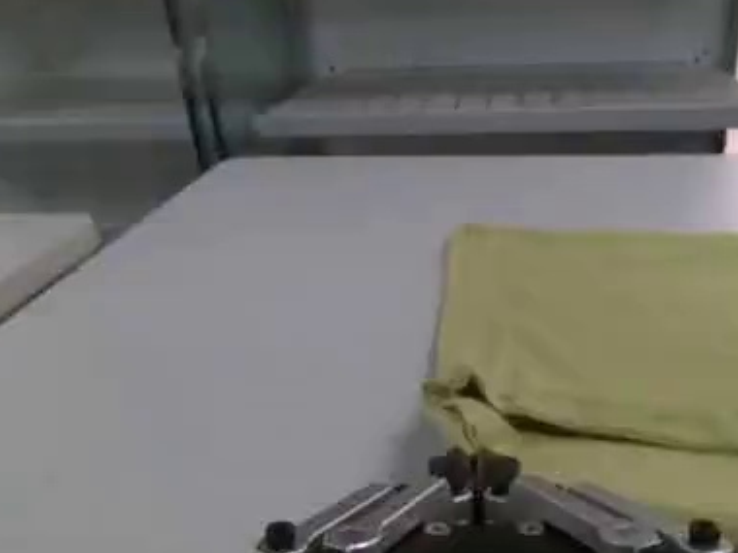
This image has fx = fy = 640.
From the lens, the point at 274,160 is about 71 centimetres away.
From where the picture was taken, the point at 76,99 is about 145 centimetres away.
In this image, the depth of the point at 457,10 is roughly 138 centimetres.
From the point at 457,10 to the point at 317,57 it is 33 centimetres.
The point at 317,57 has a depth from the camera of 148 centimetres.
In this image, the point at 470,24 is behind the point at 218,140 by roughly 27 centimetres.
